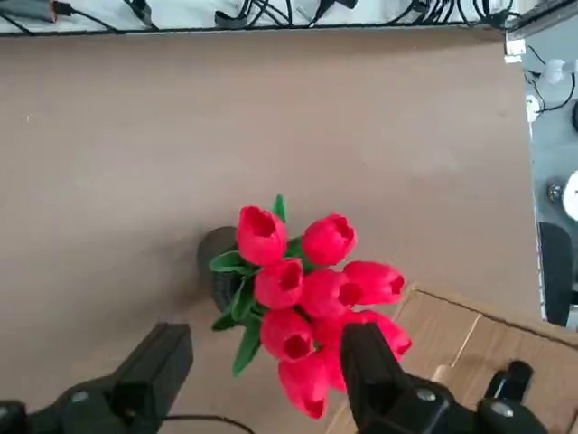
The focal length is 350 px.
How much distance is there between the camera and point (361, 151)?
60.7cm

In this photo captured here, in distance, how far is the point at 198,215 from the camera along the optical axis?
52.0 cm

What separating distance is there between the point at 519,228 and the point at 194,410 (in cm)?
72.3

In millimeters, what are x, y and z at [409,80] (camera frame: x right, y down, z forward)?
(214, -255, 633)

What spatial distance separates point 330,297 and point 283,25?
0.483 metres

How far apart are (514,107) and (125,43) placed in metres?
0.735

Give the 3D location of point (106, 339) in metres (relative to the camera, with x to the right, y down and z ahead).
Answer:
(-0.260, 0.166, 0.485)

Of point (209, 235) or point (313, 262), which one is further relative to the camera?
point (209, 235)

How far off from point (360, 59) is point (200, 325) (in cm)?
51.1

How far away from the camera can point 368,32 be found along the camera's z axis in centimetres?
60.1

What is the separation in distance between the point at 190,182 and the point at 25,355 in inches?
12.31

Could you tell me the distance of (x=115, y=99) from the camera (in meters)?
0.474

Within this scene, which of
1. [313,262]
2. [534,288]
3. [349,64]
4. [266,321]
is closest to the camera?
[266,321]

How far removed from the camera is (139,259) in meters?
0.495

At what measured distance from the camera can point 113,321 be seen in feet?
1.599

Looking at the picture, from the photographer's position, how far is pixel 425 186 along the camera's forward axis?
0.656 metres

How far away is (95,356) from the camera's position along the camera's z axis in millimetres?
482

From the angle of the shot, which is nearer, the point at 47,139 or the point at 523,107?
the point at 47,139

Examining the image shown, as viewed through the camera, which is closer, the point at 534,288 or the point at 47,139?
the point at 47,139

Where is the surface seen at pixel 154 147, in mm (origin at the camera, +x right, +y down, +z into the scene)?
(-194, -104, 495)

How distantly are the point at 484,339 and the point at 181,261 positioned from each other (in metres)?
0.442

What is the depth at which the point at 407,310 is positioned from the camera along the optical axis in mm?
623

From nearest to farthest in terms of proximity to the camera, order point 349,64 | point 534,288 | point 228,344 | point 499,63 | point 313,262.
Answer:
point 313,262 < point 228,344 < point 349,64 < point 499,63 < point 534,288
